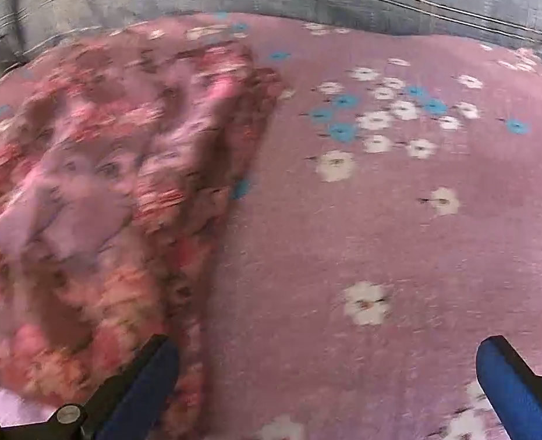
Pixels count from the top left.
Determine whether the point at (142, 86) or the point at (494, 192) is closer to the camera. Tell me briefly.
The point at (494, 192).

Along the viewing direction, how far away is the point at (408, 199)? Report lengths in mm. Answer in a sentence.
I'd estimate 191 millimetres.

Estimate the true distance between the point at (286, 127) and the point at (146, 196). Report lengths in mm. Tell me briefly.
108 millimetres

The point at (286, 127) farther than the point at (295, 277) by? Report lengths in mm. Tell me briefly.
Approximately 61 millimetres.

Depth to the point at (334, 221), please. Report lengths in mm. Tell me briefly.
Estimated at 190 millimetres.

I'd like the distance from the camera to the point at (146, 196). Report lengths in mm. Tell me briefly.
Somewhere near 177 millimetres.

Please estimate how far the point at (494, 192) lies from the point at (334, 221). Report lengths in mm. Tell me briefly.
Straight line: 103 millimetres.

